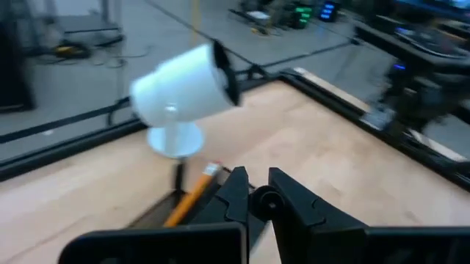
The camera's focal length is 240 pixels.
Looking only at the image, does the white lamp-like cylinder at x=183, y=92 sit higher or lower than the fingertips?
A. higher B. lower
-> A.
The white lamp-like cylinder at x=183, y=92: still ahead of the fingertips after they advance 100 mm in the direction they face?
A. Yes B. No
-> A.
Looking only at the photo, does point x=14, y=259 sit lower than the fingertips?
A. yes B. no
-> A.
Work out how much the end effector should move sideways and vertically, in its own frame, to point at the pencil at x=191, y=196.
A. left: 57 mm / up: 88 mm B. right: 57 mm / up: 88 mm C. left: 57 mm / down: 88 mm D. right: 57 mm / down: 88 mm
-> C.
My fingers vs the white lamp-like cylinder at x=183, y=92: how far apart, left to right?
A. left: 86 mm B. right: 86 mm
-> A.
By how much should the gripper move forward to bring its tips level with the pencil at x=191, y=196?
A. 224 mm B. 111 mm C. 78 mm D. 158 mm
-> B.
